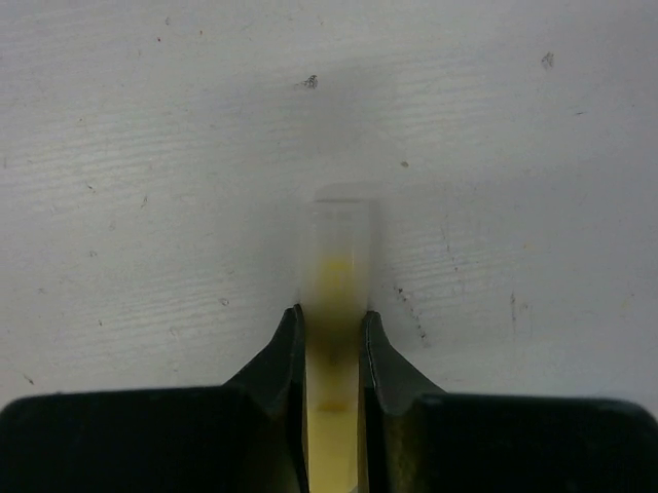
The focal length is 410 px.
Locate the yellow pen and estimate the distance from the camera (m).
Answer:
[337, 257], 0.143 m

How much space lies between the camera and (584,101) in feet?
0.431

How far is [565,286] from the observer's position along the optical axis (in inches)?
5.90

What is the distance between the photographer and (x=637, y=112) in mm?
132

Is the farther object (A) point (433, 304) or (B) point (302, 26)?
(A) point (433, 304)

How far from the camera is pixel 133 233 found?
144 millimetres

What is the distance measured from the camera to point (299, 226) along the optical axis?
143mm

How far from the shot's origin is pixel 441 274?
5.84 inches

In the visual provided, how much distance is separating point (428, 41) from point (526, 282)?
0.091m

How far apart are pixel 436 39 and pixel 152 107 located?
0.094m

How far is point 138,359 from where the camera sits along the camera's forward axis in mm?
159

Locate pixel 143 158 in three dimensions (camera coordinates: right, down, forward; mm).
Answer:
(-66, -32, 136)

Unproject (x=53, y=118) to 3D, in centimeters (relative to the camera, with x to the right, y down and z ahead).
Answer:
(-9.4, -4.5, 13.3)

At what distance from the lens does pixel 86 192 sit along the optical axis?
5.50 inches

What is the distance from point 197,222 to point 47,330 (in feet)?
0.250

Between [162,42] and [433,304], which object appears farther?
[433,304]

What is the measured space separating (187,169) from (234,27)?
48mm
